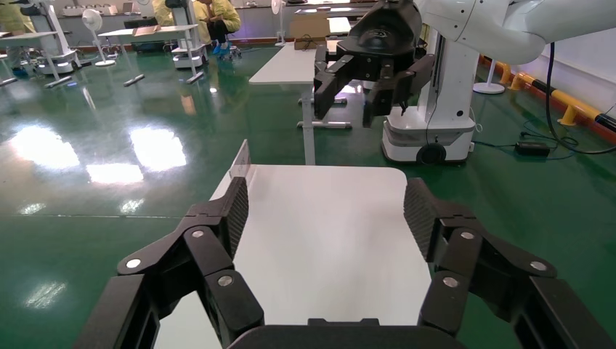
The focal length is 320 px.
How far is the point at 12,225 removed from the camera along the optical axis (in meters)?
1.740

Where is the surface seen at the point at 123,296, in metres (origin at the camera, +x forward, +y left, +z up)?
(0.088, 0.052, -0.033)

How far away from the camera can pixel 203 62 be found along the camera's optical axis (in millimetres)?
4539

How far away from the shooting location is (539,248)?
4.890ft

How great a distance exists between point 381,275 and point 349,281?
0.234 feet

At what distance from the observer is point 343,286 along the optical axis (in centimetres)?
64.8

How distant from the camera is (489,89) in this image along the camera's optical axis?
3246 mm

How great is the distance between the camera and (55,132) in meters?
2.714

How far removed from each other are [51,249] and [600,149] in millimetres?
3545

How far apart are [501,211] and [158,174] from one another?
2.159 metres

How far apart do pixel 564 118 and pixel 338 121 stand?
1818mm

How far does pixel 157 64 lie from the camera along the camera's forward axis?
15.022 feet

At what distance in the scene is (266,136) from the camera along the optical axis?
2691 mm

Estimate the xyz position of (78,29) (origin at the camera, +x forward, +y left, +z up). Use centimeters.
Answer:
(474.7, 349.9, 225.7)

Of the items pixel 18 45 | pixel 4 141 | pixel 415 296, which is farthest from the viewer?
pixel 18 45

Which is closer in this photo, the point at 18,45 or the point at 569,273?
the point at 569,273

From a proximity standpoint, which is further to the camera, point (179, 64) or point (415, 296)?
point (179, 64)

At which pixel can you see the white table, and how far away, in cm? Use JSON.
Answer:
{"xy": [327, 248], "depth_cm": 72.8}
